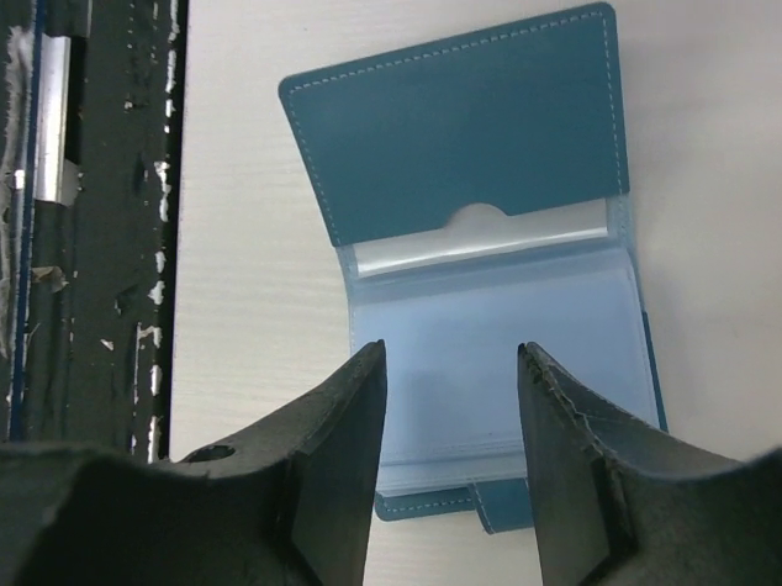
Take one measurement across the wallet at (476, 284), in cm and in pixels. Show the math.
Actual span ≈ 10.2 cm
Edges: (349, 314), (633, 248)
Apparent span = √((633 − 349)² + (314 − 248)²) = 292 px
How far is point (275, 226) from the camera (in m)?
0.20
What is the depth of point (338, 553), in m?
0.09
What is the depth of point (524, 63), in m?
0.16
